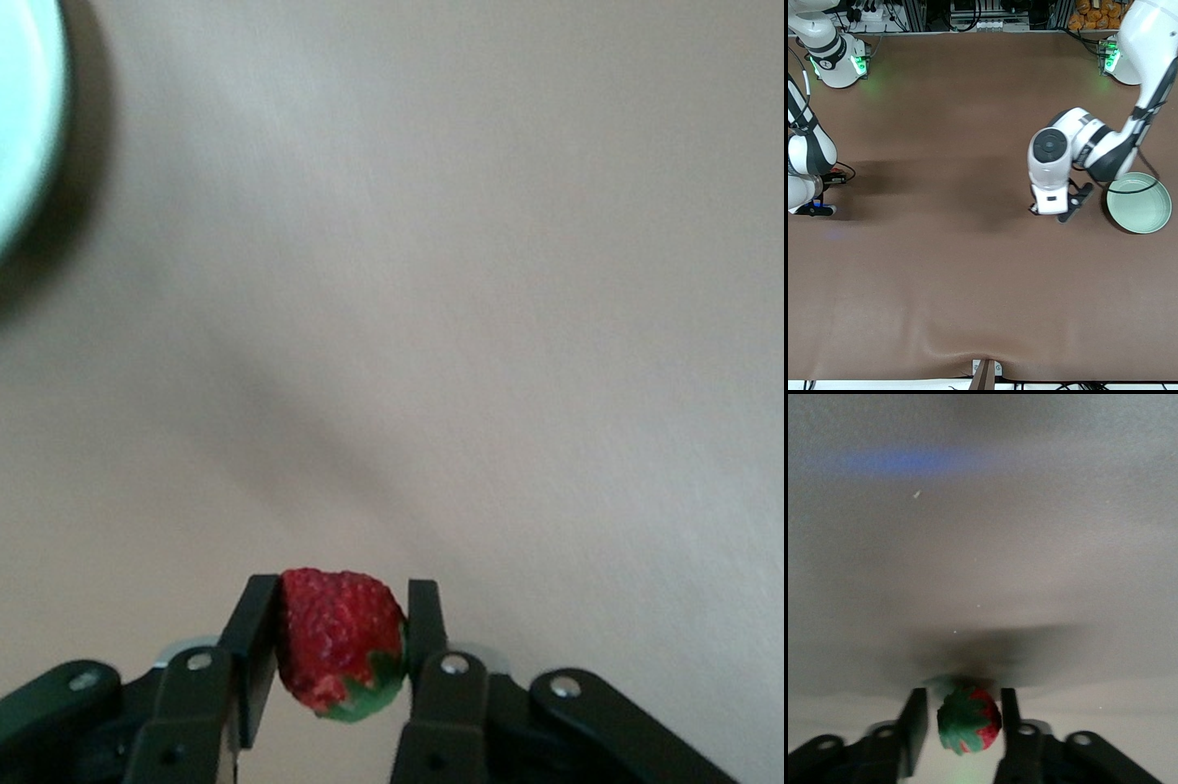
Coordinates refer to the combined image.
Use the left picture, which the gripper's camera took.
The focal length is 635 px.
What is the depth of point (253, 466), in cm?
25.3
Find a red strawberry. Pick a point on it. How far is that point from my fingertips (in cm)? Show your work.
Where the fingertips would meet: at (342, 638), depth ≈ 16.4 cm
Red strawberry: at (339, 642), depth ≈ 13.9 cm
Forward = object depth - fingertip depth = 13.9 - 16.4 = -2.5 cm
Right of the fingertips ≈ 0.1 cm
Down from the fingertips ≈ -0.9 cm
Straight-line distance = √(forward² + right² + down²) = √((-2.5)² + 0.1² + (-0.9)²) = 2.7 cm
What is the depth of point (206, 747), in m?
0.087
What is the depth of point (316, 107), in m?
0.246
